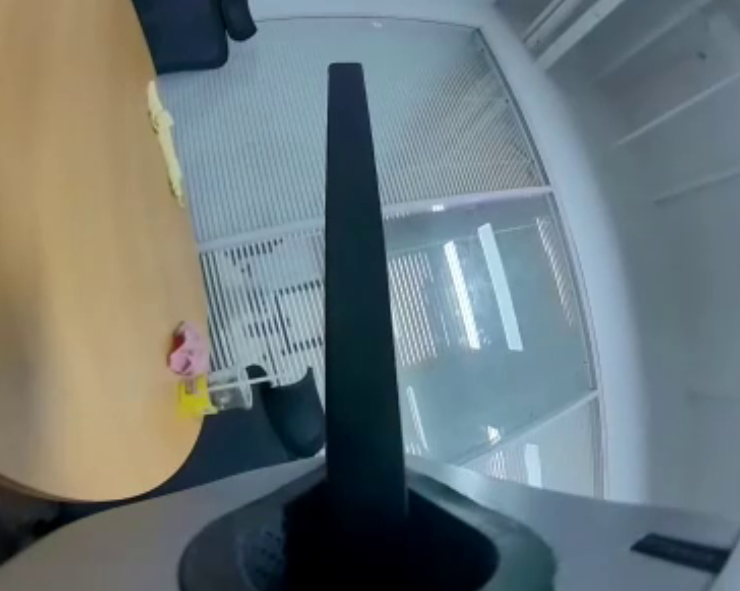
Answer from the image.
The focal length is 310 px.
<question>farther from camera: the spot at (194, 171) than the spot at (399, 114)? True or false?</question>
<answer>false</answer>
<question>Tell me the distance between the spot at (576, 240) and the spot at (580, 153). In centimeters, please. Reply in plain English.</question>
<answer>I'd say 60 cm.</answer>
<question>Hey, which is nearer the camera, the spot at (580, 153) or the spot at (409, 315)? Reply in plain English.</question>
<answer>That would be the spot at (409, 315).</answer>
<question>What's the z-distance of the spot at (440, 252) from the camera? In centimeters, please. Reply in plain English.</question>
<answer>Somewhere near 126 cm.</answer>
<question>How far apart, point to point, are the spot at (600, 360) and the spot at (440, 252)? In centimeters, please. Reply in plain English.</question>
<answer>About 110 cm apart.</answer>
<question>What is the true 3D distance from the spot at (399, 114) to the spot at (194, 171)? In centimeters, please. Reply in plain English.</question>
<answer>Estimated: 89 cm.</answer>
